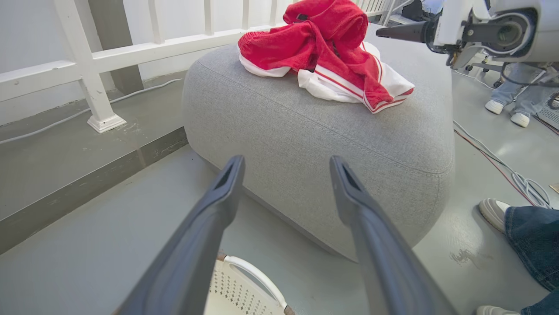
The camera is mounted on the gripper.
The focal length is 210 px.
Question: the depth at the white railing at [100, 57]?
1) 0.230 metres
2) 0.049 metres
3) 0.106 metres
4) 0.496 metres
Answer: 4

Question: How far is the clothing at [331, 57] from me, looking through this camera?
1) 0.523 metres
2) 0.131 metres
3) 0.208 metres
4) 0.330 metres
Answer: 4

Question: What's the depth of the seat at [327, 140] in this frame?
1) 0.325 metres
2) 0.163 metres
Answer: 1

Question: Depth check: which is nearer the camera, the spot at pixel [443, 17] or the spot at pixel [79, 104]?
1) the spot at pixel [79, 104]
2) the spot at pixel [443, 17]
Answer: 2

